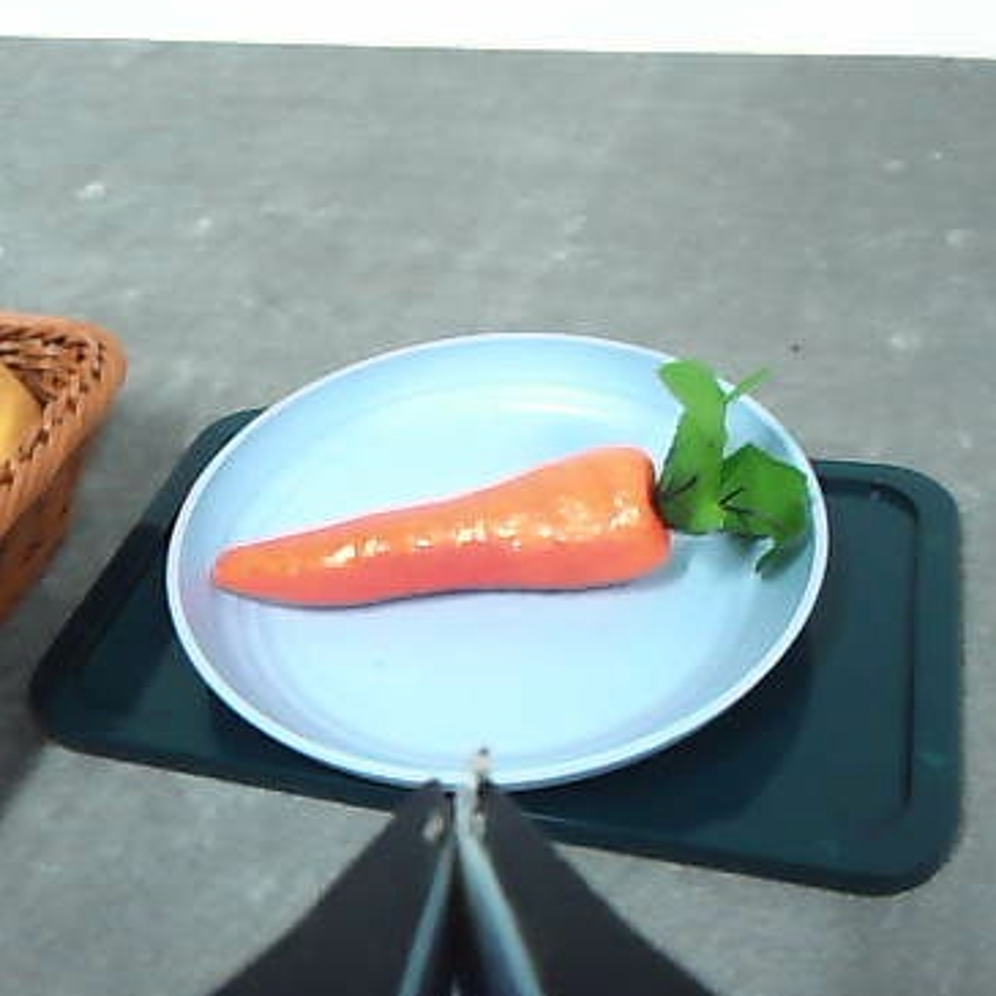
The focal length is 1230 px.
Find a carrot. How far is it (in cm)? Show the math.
Location: (577, 522)
Edges: (272, 600), (653, 504)
Apparent size = sqrt((653 - 272)^2 + (600 - 504)^2) = 393 px
True size: about 11.8 cm
Depth = focal length * true size / apparent size = 1230 * 11.8 / 393 = 36.9 cm
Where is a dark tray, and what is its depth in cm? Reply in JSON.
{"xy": [825, 781], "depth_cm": 32.4}
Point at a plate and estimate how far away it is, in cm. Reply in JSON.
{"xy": [571, 686], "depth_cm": 35.1}
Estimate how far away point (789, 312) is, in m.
0.49
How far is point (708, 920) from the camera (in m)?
0.30
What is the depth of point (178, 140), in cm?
66.9
